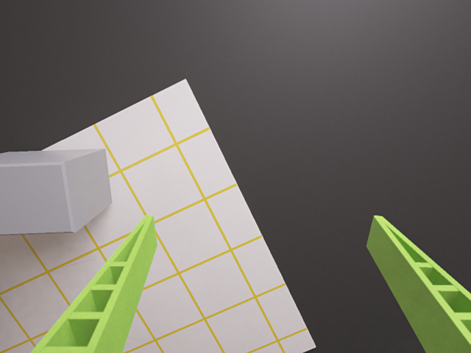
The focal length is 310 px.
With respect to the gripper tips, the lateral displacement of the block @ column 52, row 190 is 115 millimetres left.
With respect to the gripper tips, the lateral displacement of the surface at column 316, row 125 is 55 millimetres right.
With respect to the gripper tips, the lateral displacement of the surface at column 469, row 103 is 173 millimetres right.
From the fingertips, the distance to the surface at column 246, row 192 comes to 149 millimetres.
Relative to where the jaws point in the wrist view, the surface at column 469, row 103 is 5 millimetres up.
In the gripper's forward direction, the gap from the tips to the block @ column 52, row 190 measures 74 millimetres.
